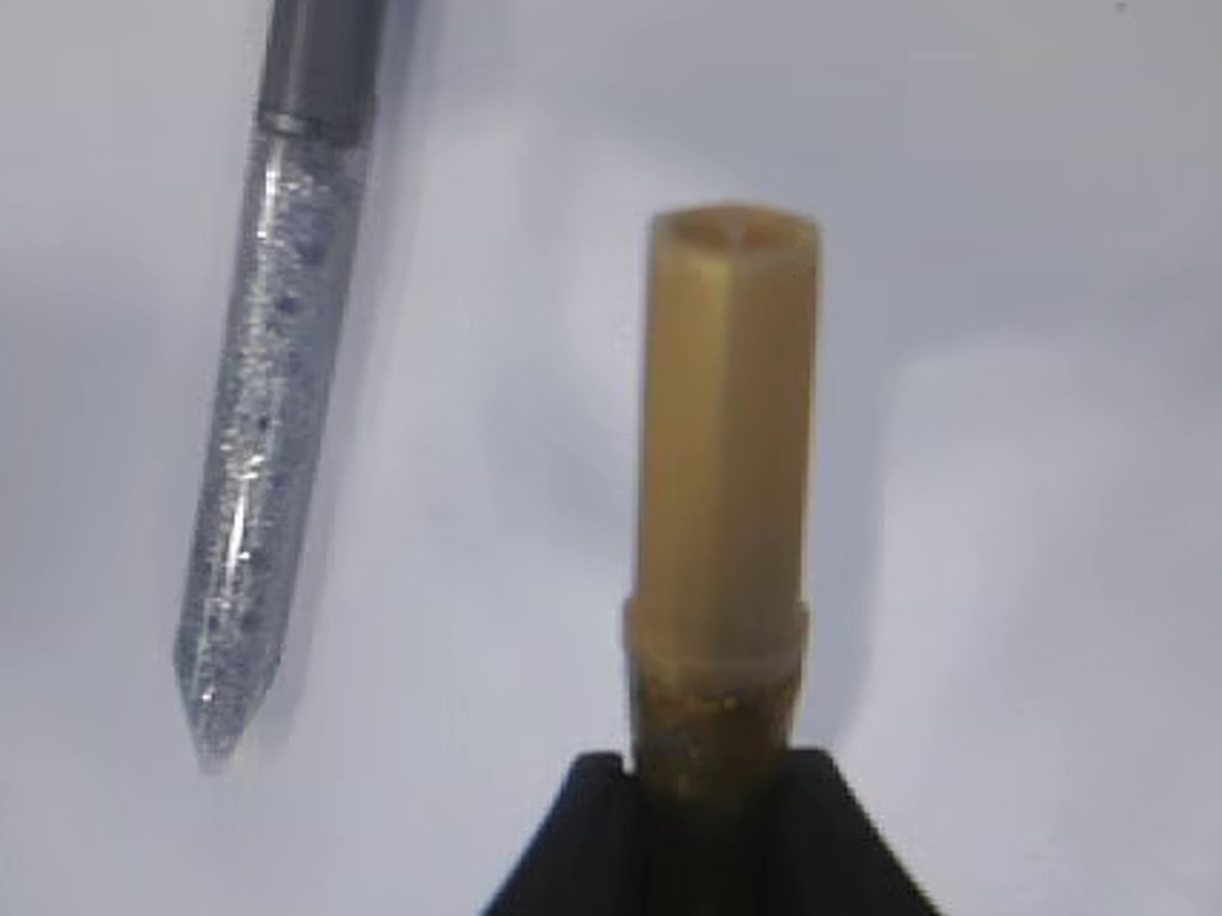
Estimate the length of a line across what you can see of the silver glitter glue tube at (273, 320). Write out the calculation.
Real size ~ 1.6 cm
Endpoints: (229, 314), (342, 331)
Size in the image = sqrt((342 - 229)**2 + (331 - 314)**2) = 114 px
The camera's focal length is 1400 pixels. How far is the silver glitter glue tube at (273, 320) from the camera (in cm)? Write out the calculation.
Depth = focal length * real size / size in the image = 1400 * 1.6 / 114 = 19.6 cm
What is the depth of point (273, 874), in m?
0.236
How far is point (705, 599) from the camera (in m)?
0.099
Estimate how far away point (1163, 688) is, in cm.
20.3
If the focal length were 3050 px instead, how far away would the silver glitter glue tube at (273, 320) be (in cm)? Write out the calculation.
Depth = focal length * real size / size in the image = 3050 * 1.6 / 114 = 42.8 cm
